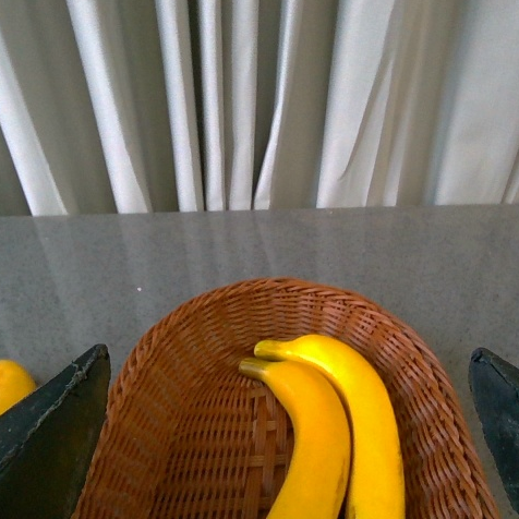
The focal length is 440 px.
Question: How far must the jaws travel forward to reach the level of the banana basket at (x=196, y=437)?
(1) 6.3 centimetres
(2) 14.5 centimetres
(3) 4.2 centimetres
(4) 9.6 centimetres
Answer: 2

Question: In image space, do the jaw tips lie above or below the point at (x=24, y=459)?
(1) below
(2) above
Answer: 2

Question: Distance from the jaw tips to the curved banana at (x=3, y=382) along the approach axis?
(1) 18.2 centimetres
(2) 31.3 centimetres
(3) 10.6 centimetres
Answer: 1

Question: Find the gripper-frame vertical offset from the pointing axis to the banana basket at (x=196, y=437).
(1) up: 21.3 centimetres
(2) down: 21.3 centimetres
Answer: 2

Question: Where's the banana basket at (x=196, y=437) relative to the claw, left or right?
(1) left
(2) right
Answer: 1

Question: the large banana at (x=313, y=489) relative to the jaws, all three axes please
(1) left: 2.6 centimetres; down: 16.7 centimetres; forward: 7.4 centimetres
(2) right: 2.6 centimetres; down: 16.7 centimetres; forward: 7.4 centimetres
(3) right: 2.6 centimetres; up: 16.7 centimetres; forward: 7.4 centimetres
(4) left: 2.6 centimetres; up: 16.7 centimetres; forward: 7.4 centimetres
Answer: 2

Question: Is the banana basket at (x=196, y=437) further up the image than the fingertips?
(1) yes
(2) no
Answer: 2

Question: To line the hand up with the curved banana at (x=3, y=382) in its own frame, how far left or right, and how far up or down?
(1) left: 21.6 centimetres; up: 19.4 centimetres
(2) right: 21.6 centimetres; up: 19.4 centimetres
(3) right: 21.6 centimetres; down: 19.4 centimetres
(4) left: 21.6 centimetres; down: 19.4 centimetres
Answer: 4

